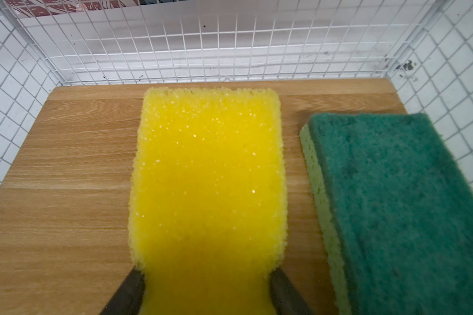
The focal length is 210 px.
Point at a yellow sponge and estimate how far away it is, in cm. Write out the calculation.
Pixel: (208, 220)
Edge pixels: (130, 211), (286, 211)
Size in pixels = 286 - 130 = 156 px
True size ≈ 6.5 cm
Depth = focal length · true size / size in pixels = 210 · 6.5 / 156 = 8.8 cm
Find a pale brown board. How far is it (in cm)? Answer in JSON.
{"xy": [45, 265], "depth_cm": 11.9}
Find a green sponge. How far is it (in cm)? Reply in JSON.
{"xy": [419, 259], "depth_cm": 9.1}
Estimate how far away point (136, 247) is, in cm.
8.4
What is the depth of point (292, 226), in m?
0.120
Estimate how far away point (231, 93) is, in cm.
10.2
